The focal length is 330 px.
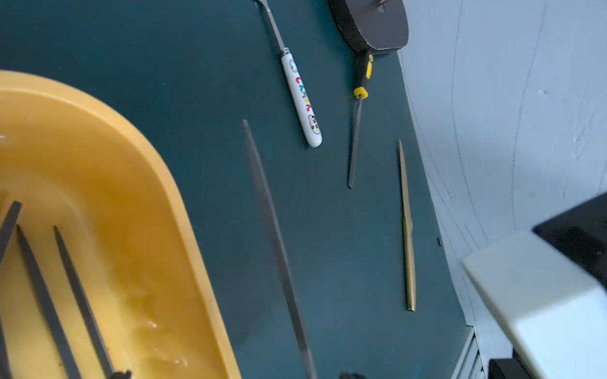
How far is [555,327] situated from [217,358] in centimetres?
10.2

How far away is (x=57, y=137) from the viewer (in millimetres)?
104

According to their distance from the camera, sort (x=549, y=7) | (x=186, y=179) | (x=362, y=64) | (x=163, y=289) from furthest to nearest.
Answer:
1. (x=549, y=7)
2. (x=362, y=64)
3. (x=186, y=179)
4. (x=163, y=289)

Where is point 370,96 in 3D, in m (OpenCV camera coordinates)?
(0.080, -0.110, 0.446)

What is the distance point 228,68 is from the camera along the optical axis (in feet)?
0.82

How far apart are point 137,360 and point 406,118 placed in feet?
1.61

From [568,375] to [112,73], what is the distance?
218mm

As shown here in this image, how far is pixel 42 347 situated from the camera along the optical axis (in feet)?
0.38

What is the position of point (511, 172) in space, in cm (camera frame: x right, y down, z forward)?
(29.1, -2.1, 53.9)

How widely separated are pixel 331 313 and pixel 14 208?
245mm

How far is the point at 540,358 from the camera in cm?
9.5

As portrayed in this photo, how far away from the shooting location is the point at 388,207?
16.88 inches

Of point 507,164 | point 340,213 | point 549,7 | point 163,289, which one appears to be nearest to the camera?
point 163,289

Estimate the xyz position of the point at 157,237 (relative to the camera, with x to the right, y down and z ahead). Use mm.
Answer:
(-58, 18, 120)

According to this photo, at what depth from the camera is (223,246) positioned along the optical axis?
21.0 centimetres

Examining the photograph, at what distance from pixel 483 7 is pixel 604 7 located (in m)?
0.12

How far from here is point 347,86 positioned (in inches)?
15.76

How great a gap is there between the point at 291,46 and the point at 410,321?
32.7 cm

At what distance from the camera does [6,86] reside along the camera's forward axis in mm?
78

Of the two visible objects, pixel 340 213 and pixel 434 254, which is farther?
pixel 434 254

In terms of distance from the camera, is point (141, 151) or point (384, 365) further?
point (384, 365)

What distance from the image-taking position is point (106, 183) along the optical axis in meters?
0.12
